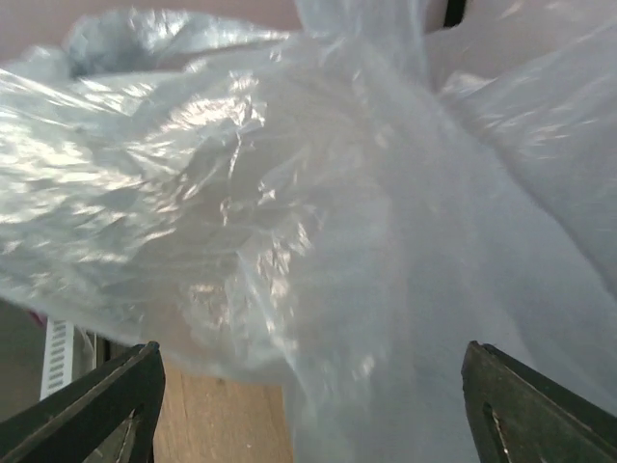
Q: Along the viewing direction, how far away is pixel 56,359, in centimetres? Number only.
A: 48.7
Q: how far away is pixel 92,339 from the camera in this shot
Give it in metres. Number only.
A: 0.497
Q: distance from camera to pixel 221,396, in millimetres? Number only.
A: 438
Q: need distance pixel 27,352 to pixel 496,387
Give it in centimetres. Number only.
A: 60.3
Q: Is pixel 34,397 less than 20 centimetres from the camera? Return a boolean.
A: false
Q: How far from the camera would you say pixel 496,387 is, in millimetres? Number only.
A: 79
